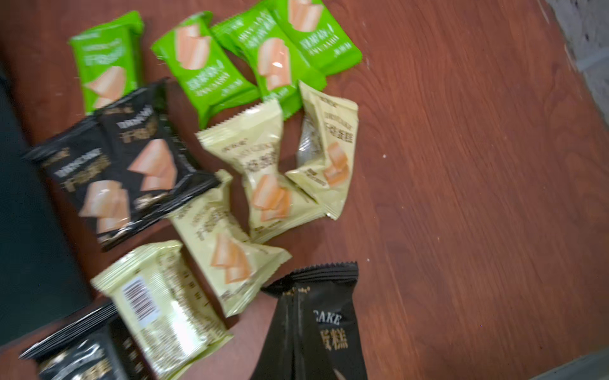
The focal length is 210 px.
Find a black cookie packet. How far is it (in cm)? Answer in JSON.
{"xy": [119, 161], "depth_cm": 13.5}
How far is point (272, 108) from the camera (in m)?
0.137
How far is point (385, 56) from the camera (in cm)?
18.5
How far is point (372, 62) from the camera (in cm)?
18.3
